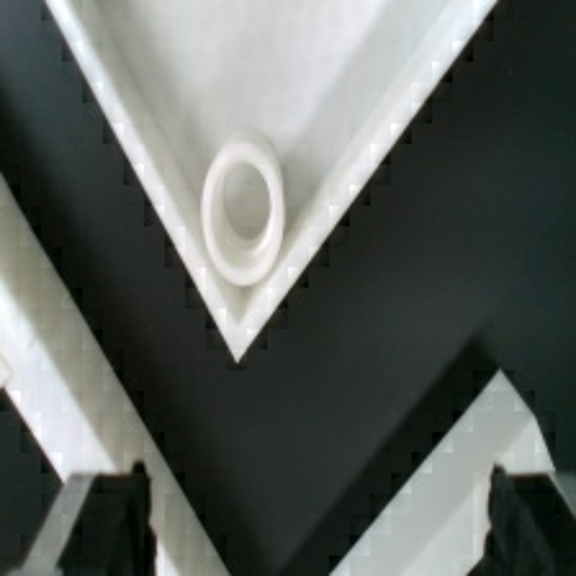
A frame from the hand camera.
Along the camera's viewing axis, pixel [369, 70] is eighteen centimetres out.
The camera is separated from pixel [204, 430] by twenty centimetres.
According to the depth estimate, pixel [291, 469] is twenty-one centimetres from the camera.
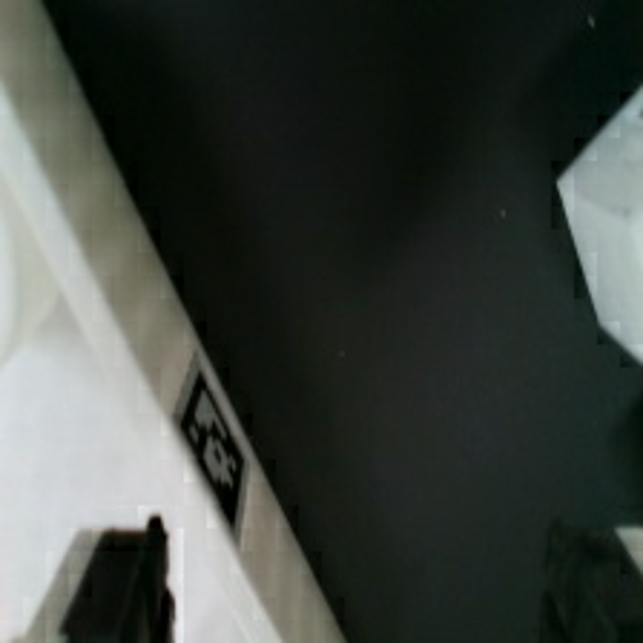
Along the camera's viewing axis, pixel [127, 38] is twelve centimetres out.
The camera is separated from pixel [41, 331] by twelve centimetres.
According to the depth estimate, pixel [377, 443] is fourteen centimetres from the camera.
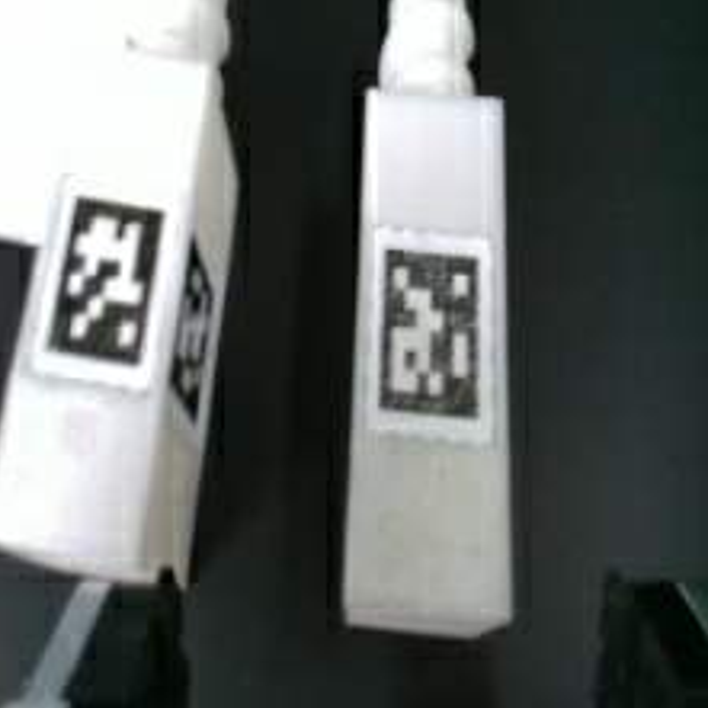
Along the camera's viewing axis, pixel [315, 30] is fifteen centimetres out.
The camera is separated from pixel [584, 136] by fourteen centimetres.
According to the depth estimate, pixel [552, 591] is twelve centimetres from the camera.
